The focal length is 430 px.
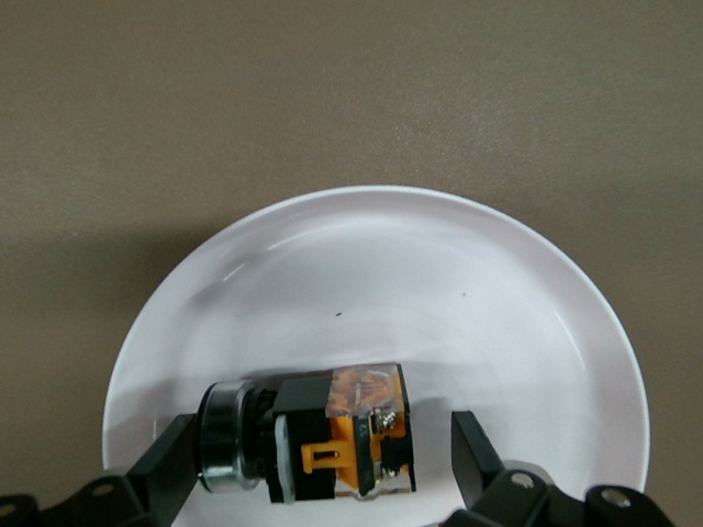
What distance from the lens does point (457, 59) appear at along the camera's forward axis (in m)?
0.145

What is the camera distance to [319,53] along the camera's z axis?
0.145 meters

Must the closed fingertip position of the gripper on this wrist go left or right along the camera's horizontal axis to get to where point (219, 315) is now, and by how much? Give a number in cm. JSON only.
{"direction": "left", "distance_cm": 3.8}

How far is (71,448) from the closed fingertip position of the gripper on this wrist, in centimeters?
10.0

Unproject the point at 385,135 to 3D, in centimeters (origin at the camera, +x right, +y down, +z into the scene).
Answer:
(1.1, -4.6, 14.9)

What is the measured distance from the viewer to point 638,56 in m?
0.145

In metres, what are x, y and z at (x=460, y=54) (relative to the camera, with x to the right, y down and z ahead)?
(0.037, -0.073, 0.145)

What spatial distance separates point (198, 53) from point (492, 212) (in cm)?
11.3

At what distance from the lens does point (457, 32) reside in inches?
5.68

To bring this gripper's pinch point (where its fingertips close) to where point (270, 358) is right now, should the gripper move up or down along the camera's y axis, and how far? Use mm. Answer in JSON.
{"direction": "up", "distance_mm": 26}

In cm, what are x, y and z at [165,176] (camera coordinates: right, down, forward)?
(-6.7, -3.2, 15.1)

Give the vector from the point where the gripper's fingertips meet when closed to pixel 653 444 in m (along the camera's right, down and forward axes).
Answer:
(0.128, 0.010, 0.001)

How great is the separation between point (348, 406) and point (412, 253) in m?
0.056

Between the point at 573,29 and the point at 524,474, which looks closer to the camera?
the point at 524,474

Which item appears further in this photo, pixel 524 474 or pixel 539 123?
pixel 539 123

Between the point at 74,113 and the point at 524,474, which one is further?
the point at 74,113

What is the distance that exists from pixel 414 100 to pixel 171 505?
15.2 cm

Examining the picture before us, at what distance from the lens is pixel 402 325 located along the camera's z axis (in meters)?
0.154

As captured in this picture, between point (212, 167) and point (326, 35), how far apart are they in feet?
0.198

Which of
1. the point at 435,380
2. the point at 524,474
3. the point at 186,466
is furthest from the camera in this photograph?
the point at 435,380

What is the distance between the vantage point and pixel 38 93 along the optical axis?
0.147 metres

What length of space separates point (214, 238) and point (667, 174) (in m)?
0.158

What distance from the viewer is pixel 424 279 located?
15.1cm

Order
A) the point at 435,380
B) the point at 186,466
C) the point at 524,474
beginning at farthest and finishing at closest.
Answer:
the point at 435,380 → the point at 186,466 → the point at 524,474

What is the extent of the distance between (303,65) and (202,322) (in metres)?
0.097

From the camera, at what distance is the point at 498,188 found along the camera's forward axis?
151 millimetres

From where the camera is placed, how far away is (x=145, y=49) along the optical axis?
0.476ft
